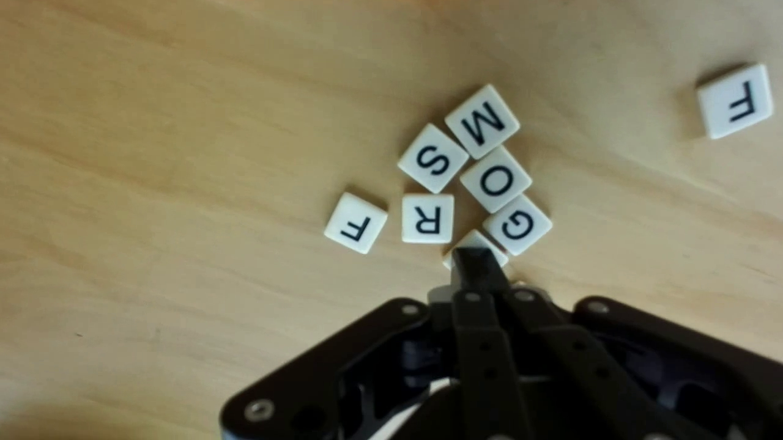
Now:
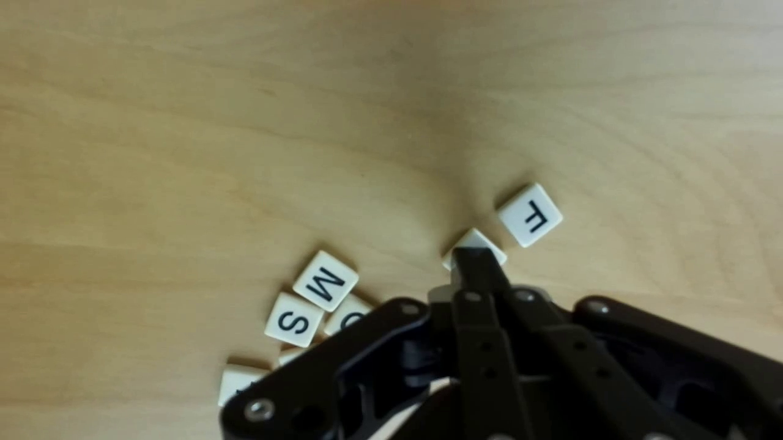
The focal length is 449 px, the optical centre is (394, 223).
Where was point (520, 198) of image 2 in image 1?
[737, 75]
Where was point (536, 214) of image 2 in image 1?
[745, 99]
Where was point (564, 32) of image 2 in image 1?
out of view
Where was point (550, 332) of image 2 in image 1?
on the gripper
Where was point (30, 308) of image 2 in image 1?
[160, 71]
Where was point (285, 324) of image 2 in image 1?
[424, 159]
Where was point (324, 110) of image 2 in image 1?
out of view
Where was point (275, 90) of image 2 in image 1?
out of view
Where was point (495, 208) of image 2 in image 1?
[698, 83]
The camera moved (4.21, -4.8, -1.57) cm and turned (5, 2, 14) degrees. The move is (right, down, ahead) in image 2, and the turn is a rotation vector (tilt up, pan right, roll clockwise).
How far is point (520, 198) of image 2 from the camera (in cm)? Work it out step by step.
Same point in image 1: (737, 75)
Lens distortion: small
Without the rotation = (737, 75) rotated by (-5, -2, -14) degrees = (664, 48)
Disparity in y = 48 - 198 = -150 px
Pixels from centre = 48 - 223 = -175 px
Depth = (focal length * move down - pixels from centre * move ahead) / disparity = (449 * (-4.8) - (-175) * (-1.57)) / (-150) = (-2155.2 - 274.75) / (-150) = -2429.95 / (-150) = 16.2 cm
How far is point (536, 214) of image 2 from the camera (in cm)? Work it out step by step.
Same point in image 1: (745, 99)
Lens distortion: small
Without the rotation = (745, 99) rotated by (-5, -2, -14) degrees = (678, 68)
Disparity in y = 68 - 214 = -146 px
Pixels from centre = 68 - 223 = -155 px
Depth = (focal length * move down - pixels from centre * move ahead) / disparity = (449 * (-4.8) - (-155) * (-1.57)) / (-146) = (-2155.2 - 243.35) / (-146) = -2398.55 / (-146) = 16.4 cm
